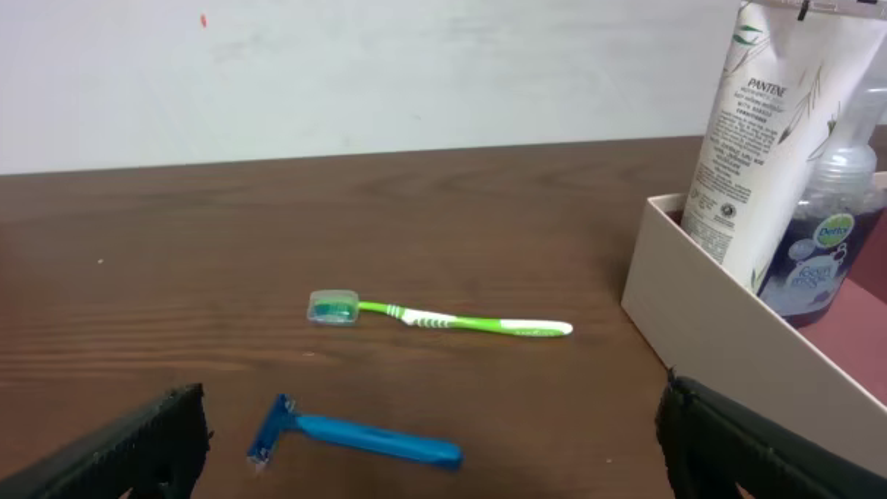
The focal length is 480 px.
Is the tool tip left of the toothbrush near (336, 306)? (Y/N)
N
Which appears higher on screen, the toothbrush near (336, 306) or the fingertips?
The toothbrush near (336, 306) is higher in the 2D image.
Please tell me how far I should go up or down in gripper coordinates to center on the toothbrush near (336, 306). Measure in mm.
The up/down offset of the toothbrush near (336, 306) from the tool axis, in the end effector's frame, is 126 millimeters down.
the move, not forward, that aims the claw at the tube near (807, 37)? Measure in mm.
Translate 173 millimeters to the right and 60 millimeters up.
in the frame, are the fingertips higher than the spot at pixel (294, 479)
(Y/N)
Y.
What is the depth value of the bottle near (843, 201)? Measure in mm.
It's roughly 268 millimeters from the lens.
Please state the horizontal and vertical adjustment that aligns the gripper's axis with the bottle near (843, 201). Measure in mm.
The sideways and vertical offset from the gripper's axis to the bottle near (843, 201) is 241 millimeters to the right and 27 millimeters down.
